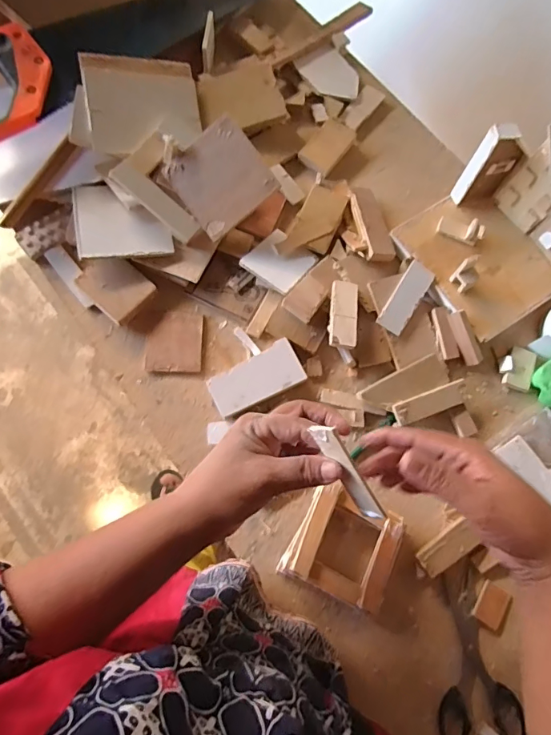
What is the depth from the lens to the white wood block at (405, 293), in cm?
52.7
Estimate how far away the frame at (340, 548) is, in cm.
44.8
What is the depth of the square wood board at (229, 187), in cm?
51.2
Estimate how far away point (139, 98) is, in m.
0.534
